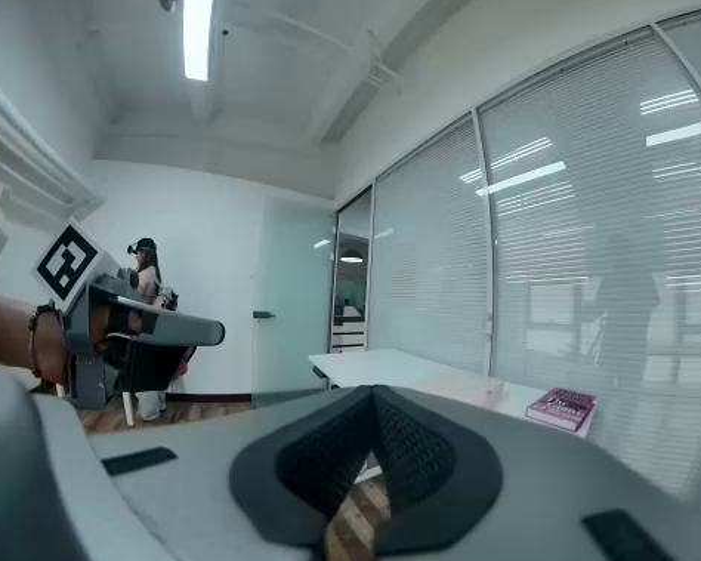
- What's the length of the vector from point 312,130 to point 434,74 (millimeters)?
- About 1740 millimeters.
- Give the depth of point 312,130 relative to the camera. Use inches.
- About 100.9 inches.
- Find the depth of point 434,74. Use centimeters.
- About 130.1 centimeters.
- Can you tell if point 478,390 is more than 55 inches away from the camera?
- No.
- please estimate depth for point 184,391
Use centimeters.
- About 189.5 centimeters.
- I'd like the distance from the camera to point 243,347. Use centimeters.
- About 220.6 centimeters.
